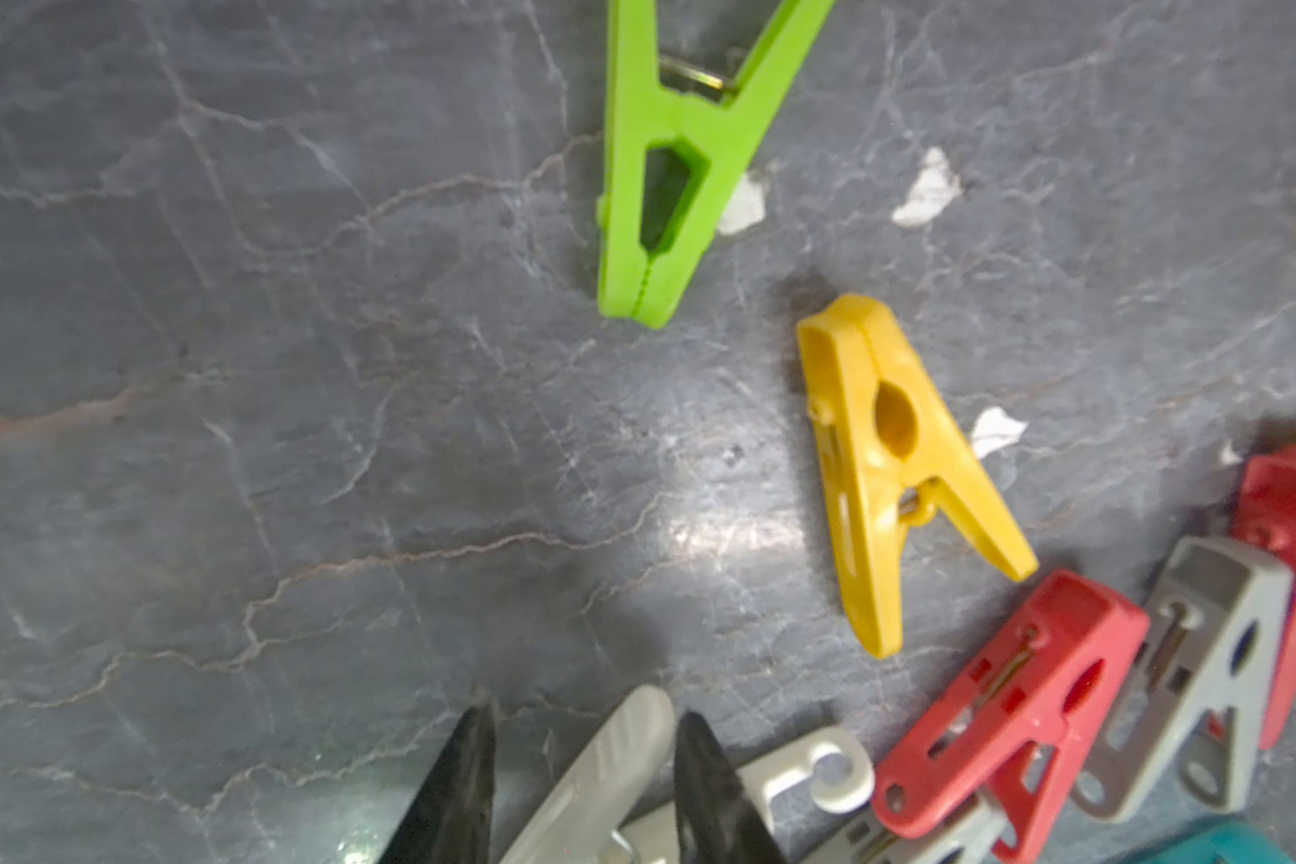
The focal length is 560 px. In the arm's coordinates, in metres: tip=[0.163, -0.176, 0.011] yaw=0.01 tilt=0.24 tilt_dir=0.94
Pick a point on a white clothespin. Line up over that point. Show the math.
White clothespin: at (596, 782)
Spot straight below the gripper: (574, 706)
Offset right in the image ~ 0.003 m
Offset up in the image ~ -0.010 m
Image right, in the arm's axes = (cos(yaw), sin(yaw)) = (cos(0.01), sin(0.01)) = (1.000, 0.010)
Image up, in the arm's axes = (-sin(yaw), cos(yaw)) = (-0.010, 1.000)
Move = offset right * image right + offset up * image up = 0.003 * (1.000, 0.010) + (-0.010) * (-0.010, 1.000) = (0.003, -0.010) m
New position = tip + move = (0.163, -0.176) + (0.003, -0.010) = (0.166, -0.186) m
Distance to move = sqrt(0.003**2 + (-0.010)**2) = 0.010 m
Lined up to begin with (within 0.02 m)? 0.010 < 0.02, so yes
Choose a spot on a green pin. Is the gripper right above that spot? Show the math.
Green pin: at (673, 144)
Spot straight below the gripper: (574, 706)
Offset right in the image ~ 0.012 m
Offset up in the image ~ 0.086 m
Image right, in the arm's axes = (cos(yaw), sin(yaw)) = (cos(0.01), sin(0.01)) = (1.000, 0.010)
Image up, in the arm's axes = (-sin(yaw), cos(yaw)) = (-0.010, 1.000)
Move = offset right * image right + offset up * image up = 0.012 * (1.000, 0.010) + 0.086 * (-0.010, 1.000) = (0.011, 0.086) m
New position = tip + move = (0.163, -0.176) + (0.011, 0.086) = (0.174, -0.090) m
Distance to move = sqrt(0.011**2 + 0.086**2) = 0.087 m
Lined up (within 0.02 m)? 0.087 >= 0.02, so no
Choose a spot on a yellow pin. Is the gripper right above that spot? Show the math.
Yellow pin: at (884, 474)
Spot straight below the gripper: (574, 706)
Offset right in the image ~ 0.044 m
Offset up in the image ~ 0.044 m
Image right, in the arm's axes = (cos(yaw), sin(yaw)) = (cos(0.01), sin(0.01)) = (1.000, 0.010)
Image up, in the arm's axes = (-sin(yaw), cos(yaw)) = (-0.010, 1.000)
Move = offset right * image right + offset up * image up = 0.044 * (1.000, 0.010) + 0.044 * (-0.010, 1.000) = (0.044, 0.044) m
New position = tip + move = (0.163, -0.176) + (0.044, 0.044) = (0.207, -0.132) m
Distance to move = sqrt(0.044**2 + 0.044**2) = 0.062 m
Lined up (within 0.02 m)? 0.062 >= 0.02, so no
